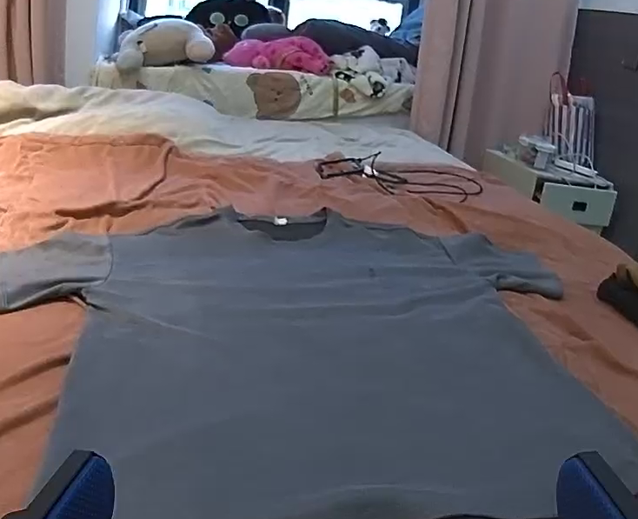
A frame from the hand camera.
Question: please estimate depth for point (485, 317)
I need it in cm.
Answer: 66 cm.

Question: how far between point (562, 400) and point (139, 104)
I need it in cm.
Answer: 127 cm.

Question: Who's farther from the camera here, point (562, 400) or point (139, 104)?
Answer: Point (139, 104).

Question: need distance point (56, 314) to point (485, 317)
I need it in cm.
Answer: 53 cm.

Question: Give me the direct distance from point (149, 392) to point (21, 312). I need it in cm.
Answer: 24 cm.

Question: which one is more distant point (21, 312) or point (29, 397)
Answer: Point (21, 312).

